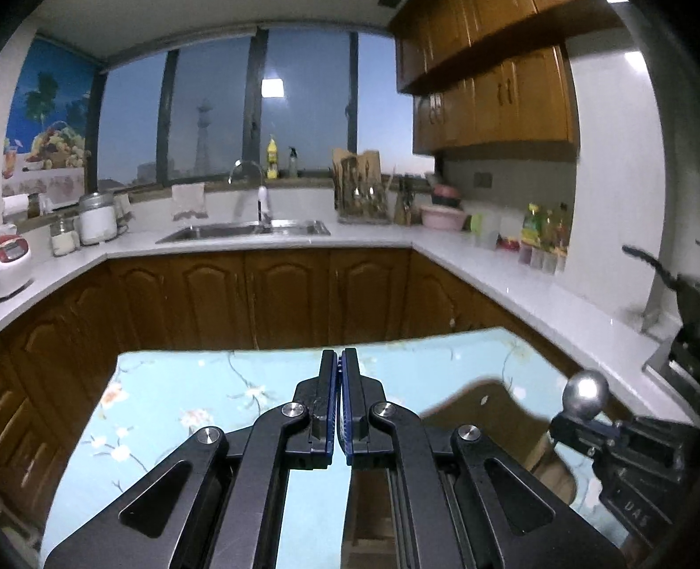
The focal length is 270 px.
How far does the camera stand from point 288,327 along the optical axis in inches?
46.82

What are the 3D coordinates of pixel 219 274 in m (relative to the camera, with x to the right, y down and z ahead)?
(-0.541, -0.044, 1.046)

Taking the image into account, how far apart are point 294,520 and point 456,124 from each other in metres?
1.498

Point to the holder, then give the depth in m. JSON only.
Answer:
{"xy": [482, 417], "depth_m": 0.135}

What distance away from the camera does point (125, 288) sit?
956 millimetres

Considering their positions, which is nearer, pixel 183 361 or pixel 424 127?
pixel 183 361

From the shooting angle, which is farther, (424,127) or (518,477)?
(424,127)

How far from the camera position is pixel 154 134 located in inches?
51.19

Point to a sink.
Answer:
(247, 229)

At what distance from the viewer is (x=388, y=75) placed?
1489 mm

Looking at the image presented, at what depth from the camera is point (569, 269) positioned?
66.3cm

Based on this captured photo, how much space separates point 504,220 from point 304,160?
124.3 centimetres

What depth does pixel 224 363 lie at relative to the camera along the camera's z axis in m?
0.393

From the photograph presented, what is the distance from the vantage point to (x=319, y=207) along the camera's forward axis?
155.4 cm

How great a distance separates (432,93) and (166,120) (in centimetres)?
172.8

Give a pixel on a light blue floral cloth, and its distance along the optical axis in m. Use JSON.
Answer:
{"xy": [194, 395], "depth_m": 0.319}

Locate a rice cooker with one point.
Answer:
(10, 267)

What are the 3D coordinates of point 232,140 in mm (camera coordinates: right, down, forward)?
(-741, -933, 1464)

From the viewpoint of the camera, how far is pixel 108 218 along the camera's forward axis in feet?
3.494

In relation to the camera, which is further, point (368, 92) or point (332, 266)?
point (368, 92)

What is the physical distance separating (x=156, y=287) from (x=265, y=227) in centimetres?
63.7
